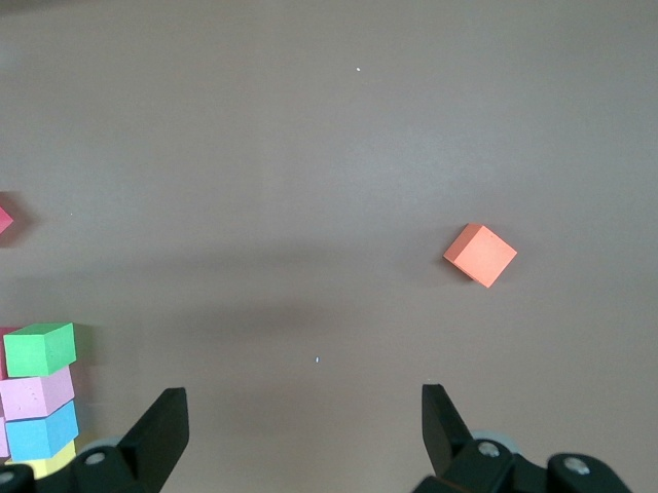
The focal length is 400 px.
Prompt: For my lab report, what is the width of the orange cube seen at 478,252?
A. 40.8 cm B. 23.1 cm C. 7.5 cm D. 13.1 cm
Response: C

Prompt: In this picture, how far from the camera is the yellow block seen at 44,466?
A. 57.5 cm B. 36.7 cm
Response: A

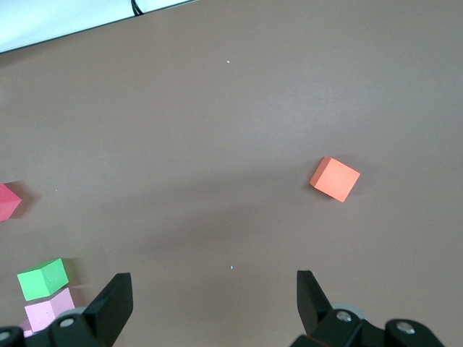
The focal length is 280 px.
Prompt: In this picture, how far from the camera is the pink block seen at 42,314?
A. 60.0 cm B. 395.2 cm C. 210.8 cm D. 112.4 cm
Response: A

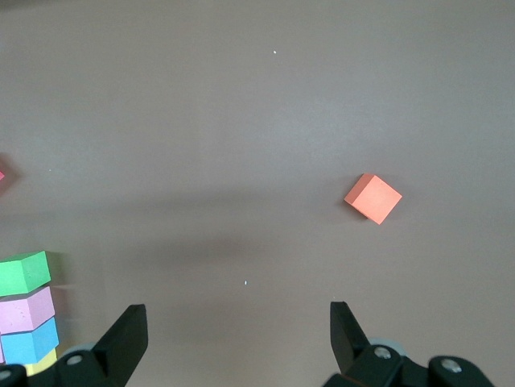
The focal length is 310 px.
Prompt: In this picture, how far from the camera is the orange cube seen at 371,197?
A. 85.4 cm B. 31.8 cm C. 52.1 cm D. 139.8 cm
Response: C

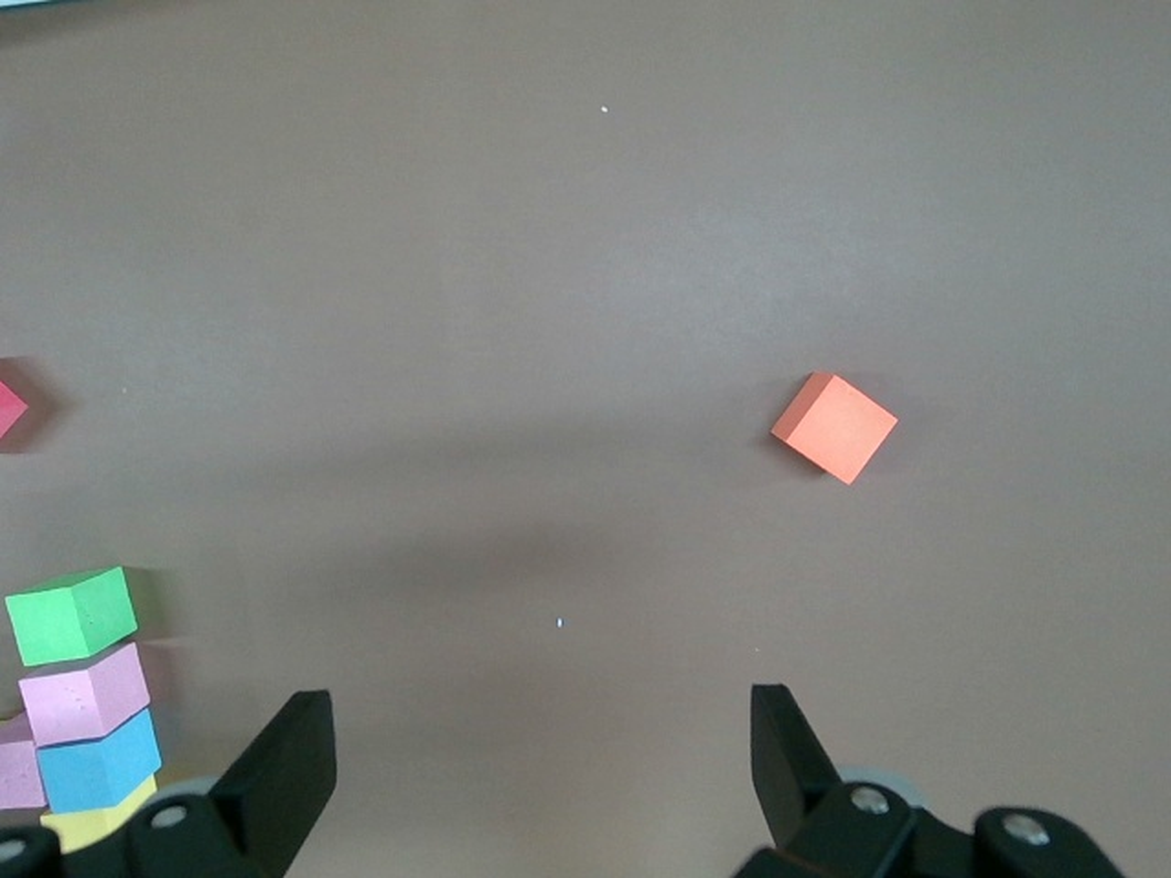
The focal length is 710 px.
Prompt: In this picture, how far from the camera is the green block seen at 70,617?
A. 31.5 cm B. 58.1 cm C. 17.1 cm
Response: B

